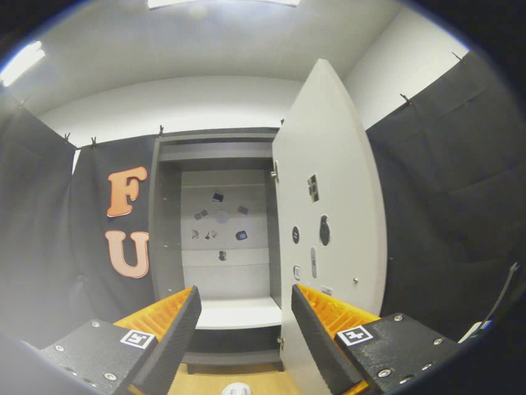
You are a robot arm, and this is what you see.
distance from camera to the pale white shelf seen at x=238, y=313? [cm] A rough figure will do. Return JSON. {"value_cm": 56}
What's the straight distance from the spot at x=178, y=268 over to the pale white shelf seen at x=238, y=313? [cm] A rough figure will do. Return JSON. {"value_cm": 29}
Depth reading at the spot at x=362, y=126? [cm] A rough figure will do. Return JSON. {"value_cm": 20}
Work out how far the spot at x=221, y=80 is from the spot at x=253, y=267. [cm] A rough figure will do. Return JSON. {"value_cm": 219}
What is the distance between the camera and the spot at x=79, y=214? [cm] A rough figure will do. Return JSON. {"value_cm": 86}
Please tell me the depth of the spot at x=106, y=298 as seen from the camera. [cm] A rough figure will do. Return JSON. {"value_cm": 76}
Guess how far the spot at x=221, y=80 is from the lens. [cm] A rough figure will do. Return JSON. {"value_cm": 188}
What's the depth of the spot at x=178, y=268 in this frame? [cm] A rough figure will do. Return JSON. {"value_cm": 66}
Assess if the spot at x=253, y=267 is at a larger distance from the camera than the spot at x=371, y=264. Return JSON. {"value": true}
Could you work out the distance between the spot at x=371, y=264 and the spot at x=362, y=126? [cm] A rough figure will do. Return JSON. {"value_cm": 17}
